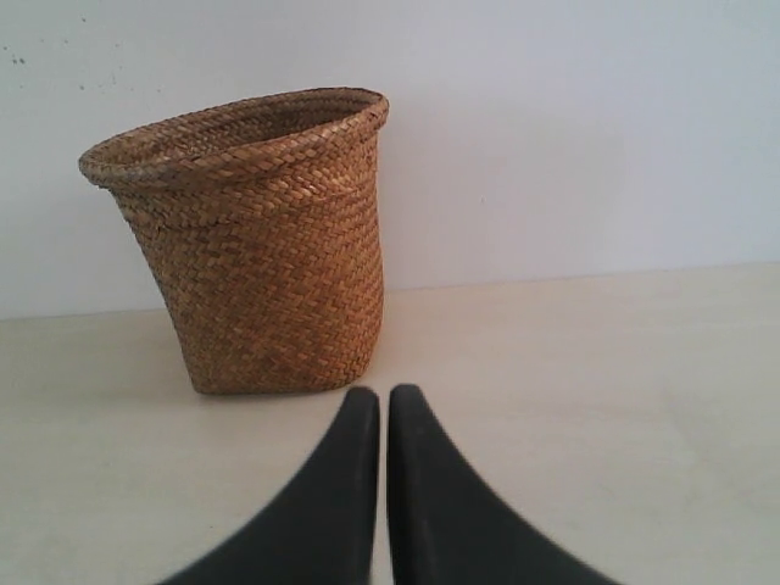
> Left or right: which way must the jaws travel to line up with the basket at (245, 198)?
left
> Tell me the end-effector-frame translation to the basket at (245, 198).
left by 10.2 cm, down by 3.5 cm and forward by 33.8 cm
